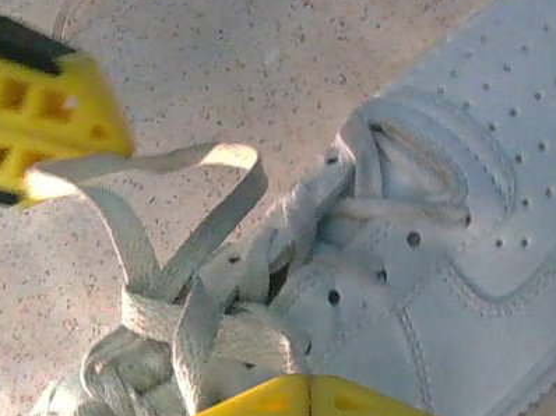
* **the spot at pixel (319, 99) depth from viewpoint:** 25 cm
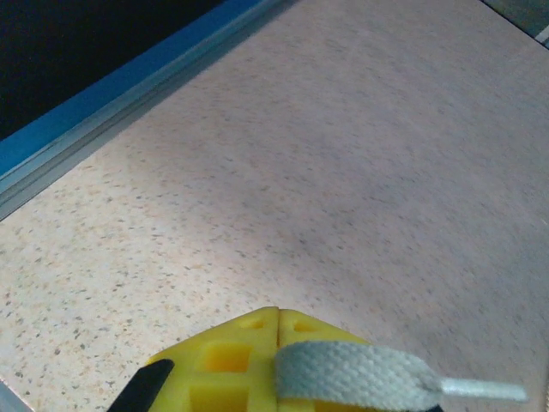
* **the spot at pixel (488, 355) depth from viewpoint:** 29 cm
